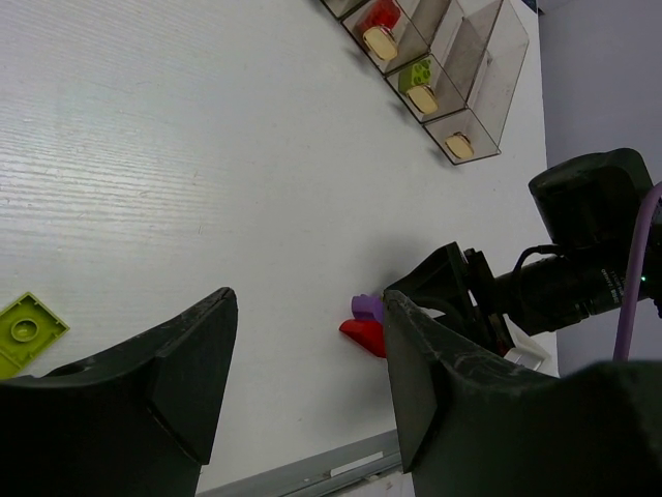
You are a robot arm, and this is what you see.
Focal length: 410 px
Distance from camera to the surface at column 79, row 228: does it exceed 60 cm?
no
